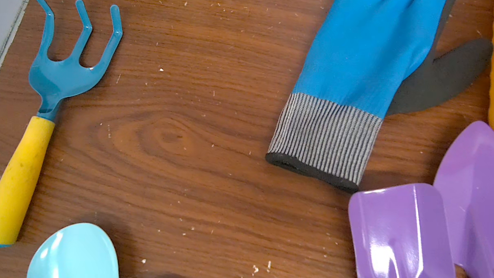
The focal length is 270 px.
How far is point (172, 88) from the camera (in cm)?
25.9
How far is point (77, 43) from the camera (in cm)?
27.1
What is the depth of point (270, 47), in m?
0.262
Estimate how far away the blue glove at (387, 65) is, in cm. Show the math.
Real size ≈ 12.3 cm
Opposite edges: (318, 31), (451, 96)
Size in pixels = √((451 - 318)² + (96 - 31)²) = 148 px
Depth = focal length · real size / size in pixels = 270 · 12.3 / 148 = 22.4 cm
